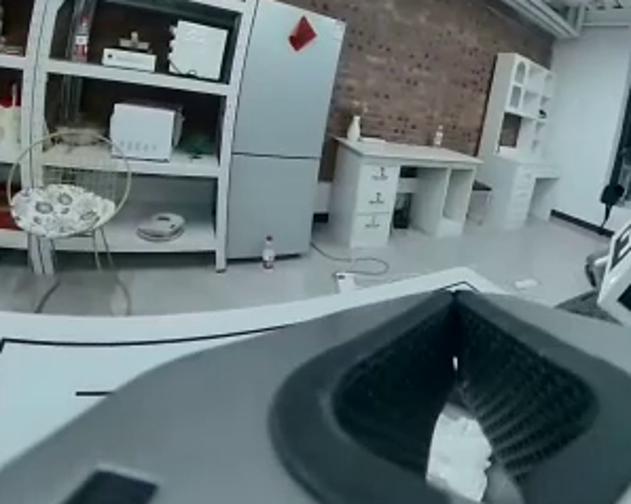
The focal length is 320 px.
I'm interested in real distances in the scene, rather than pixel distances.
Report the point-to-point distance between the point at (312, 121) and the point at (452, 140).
about 1.84 m
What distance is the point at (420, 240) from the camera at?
about 2.68 m
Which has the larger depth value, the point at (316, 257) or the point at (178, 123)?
the point at (316, 257)
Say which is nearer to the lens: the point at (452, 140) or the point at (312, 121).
the point at (312, 121)
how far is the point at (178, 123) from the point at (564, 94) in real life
about 4.19 m
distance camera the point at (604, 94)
about 2.39 m
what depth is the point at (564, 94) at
about 2.84 m
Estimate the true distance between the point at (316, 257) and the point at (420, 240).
about 0.93 m
